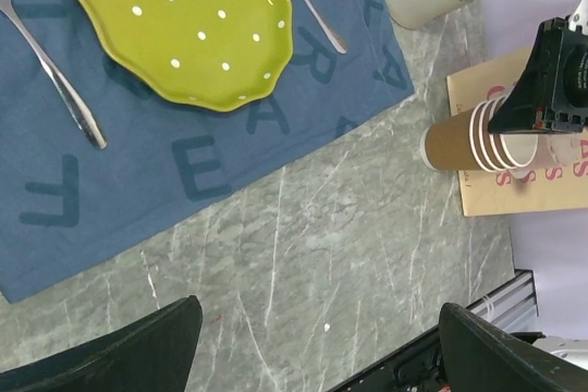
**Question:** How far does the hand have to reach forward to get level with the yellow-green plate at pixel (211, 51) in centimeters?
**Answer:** 31.0 cm.

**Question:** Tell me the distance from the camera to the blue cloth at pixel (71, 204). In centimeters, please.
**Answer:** 32.5 cm.

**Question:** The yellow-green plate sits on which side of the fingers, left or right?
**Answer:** Left.

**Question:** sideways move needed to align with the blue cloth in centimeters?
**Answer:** Left by 19.9 cm.

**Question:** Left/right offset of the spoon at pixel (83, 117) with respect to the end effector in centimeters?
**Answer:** Left by 19.4 cm.

